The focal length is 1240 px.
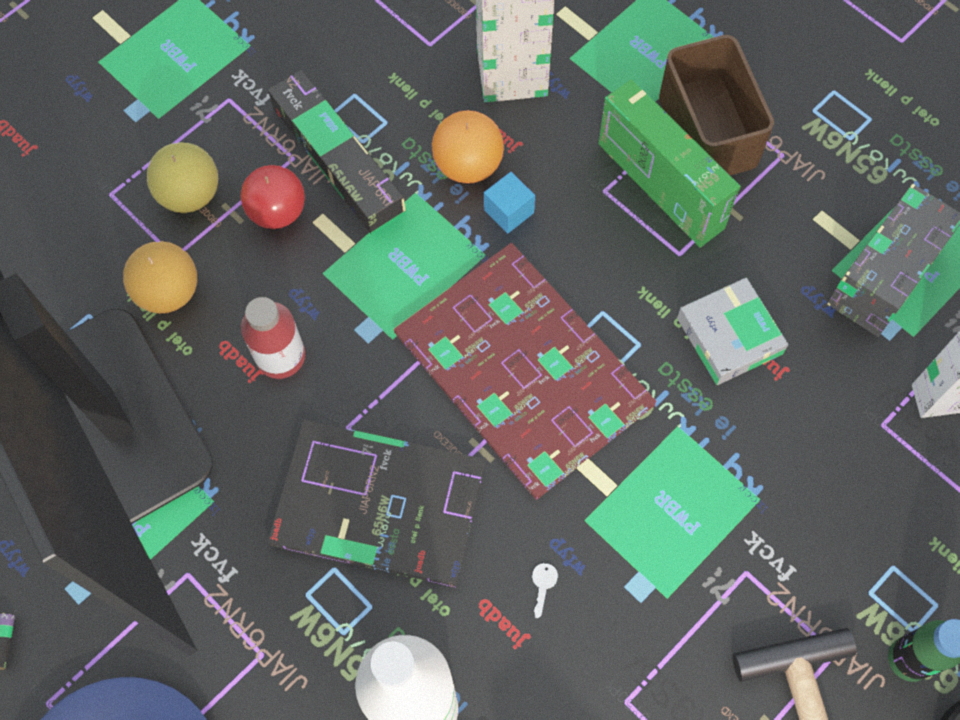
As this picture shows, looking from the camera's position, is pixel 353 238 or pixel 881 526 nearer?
pixel 881 526

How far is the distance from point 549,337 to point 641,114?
249 mm

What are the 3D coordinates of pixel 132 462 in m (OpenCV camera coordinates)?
(-0.346, 0.102, 1.236)

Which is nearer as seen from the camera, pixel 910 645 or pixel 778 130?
pixel 910 645

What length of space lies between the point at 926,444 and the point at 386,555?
1.805ft

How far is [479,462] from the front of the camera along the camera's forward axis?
4.025ft

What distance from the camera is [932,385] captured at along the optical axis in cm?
121.4

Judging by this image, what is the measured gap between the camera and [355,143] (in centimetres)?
133.5

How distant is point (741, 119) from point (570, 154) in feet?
0.640

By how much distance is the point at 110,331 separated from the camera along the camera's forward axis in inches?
50.74

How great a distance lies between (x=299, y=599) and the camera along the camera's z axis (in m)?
1.194

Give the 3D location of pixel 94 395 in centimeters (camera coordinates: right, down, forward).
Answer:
(-35.5, 3.3, 114.0)

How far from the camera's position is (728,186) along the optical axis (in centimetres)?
124.9

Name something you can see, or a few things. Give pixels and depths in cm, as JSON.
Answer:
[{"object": "bin", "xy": [717, 102], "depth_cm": 139.1}, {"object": "monitor", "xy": [123, 439], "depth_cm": 124.5}]

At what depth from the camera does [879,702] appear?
115.2cm

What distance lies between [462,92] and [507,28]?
141 millimetres

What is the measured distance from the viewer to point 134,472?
4.043 ft
